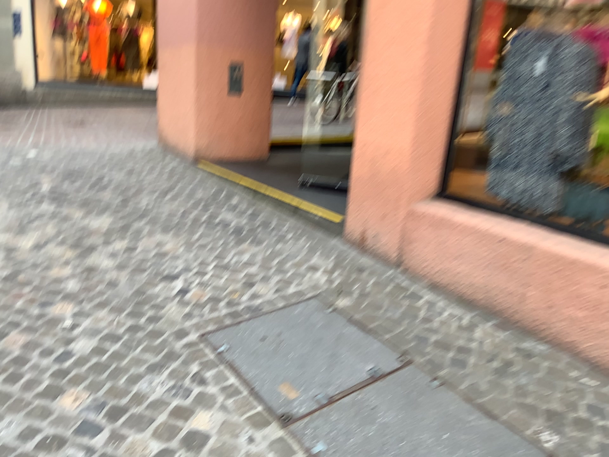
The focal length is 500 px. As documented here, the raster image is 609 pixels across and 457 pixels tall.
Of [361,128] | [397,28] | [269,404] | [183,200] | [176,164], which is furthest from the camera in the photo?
[176,164]

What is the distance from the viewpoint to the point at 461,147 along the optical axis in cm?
309

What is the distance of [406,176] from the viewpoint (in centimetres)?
300

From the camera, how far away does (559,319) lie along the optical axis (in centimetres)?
240

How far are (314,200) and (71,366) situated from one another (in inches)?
91.7

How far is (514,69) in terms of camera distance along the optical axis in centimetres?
305

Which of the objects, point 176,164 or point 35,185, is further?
point 176,164

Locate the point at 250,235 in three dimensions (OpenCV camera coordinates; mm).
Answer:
(-343, 47, 3479)

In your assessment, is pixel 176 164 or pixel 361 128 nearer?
pixel 361 128

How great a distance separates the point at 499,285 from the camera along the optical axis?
103 inches

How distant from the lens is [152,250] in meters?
3.19

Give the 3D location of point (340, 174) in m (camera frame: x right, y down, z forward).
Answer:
(0.36, -0.49, 4.46)

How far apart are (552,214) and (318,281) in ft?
4.92

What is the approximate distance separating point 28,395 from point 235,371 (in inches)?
31.5

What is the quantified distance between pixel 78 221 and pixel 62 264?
67cm

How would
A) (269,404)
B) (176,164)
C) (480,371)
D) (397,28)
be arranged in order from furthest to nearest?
(176,164) → (397,28) → (480,371) → (269,404)

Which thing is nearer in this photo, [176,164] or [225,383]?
[225,383]

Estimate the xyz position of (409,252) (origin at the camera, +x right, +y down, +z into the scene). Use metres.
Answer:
(0.67, 0.14, 3.10)

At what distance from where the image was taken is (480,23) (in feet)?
9.59

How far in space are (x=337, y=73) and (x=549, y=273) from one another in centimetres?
239

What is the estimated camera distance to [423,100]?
2.86 metres

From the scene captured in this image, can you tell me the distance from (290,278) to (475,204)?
1229 mm

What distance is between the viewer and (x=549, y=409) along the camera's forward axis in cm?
200
